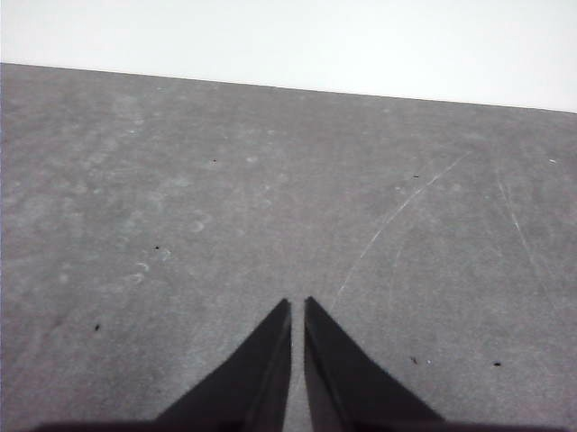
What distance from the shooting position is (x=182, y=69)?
0.68 m

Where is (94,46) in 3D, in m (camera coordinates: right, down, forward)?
(-0.325, -0.273, 0.660)

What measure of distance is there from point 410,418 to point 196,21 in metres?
0.68

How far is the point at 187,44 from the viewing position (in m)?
0.65

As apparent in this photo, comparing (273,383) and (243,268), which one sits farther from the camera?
(243,268)

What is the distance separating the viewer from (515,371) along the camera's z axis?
252mm

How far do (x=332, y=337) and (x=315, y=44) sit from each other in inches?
24.79

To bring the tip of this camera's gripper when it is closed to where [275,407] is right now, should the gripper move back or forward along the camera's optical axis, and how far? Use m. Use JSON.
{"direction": "back", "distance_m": 0.033}

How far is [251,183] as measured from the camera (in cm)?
41.7

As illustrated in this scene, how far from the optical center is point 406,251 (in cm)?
34.3

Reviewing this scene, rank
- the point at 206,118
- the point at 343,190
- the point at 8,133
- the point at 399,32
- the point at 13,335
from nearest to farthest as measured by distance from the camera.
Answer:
the point at 13,335 → the point at 343,190 → the point at 8,133 → the point at 206,118 → the point at 399,32

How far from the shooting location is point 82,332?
248 mm

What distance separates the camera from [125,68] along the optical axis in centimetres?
67.8

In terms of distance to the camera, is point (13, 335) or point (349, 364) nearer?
point (349, 364)

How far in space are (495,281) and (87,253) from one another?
0.31 metres

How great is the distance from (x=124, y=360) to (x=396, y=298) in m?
0.18

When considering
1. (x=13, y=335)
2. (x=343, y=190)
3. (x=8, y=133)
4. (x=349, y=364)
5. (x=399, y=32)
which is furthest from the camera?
(x=399, y=32)

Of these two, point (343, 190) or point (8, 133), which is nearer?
point (343, 190)

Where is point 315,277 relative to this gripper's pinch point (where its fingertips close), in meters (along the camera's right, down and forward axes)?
(0.014, 0.018, 0.184)

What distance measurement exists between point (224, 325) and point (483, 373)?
0.16 m

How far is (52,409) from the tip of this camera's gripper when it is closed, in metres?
0.17

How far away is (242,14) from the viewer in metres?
0.63

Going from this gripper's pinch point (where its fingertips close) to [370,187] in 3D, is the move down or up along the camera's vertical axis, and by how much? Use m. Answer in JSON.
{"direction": "up", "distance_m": 0.059}

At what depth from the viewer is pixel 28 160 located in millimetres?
414

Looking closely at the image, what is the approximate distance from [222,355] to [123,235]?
0.14 meters

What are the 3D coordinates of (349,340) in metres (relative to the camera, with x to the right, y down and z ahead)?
(0.012, 0.029, 0.094)

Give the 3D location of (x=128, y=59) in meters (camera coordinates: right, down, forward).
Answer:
(-0.274, -0.255, 0.670)
